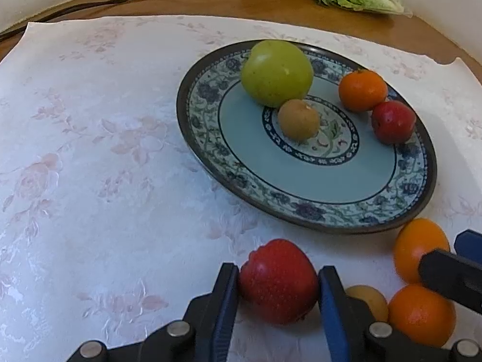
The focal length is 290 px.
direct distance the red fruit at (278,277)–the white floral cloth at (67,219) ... 10.8 cm
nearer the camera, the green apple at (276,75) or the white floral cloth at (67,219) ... the white floral cloth
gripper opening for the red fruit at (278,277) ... 3.2 cm
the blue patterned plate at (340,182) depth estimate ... 16.8 cm
